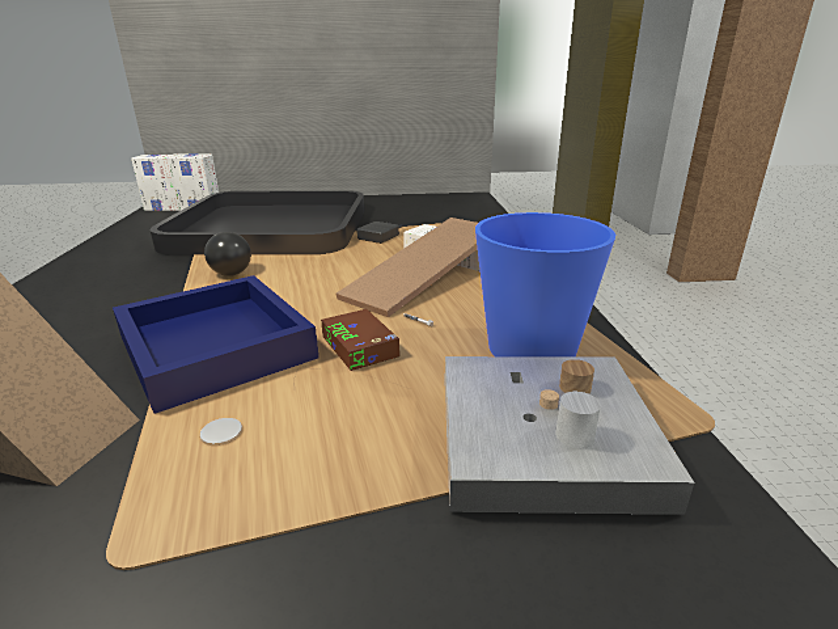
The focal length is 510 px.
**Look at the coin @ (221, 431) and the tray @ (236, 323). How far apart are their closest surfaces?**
30 mm

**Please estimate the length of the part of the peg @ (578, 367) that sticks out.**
13 mm

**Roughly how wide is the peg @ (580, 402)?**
18 mm

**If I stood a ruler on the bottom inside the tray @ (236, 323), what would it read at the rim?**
16 mm

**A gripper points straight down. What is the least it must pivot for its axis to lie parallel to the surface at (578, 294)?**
9 degrees

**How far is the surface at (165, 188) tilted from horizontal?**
90 degrees

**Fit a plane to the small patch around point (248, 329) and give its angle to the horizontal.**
0 degrees

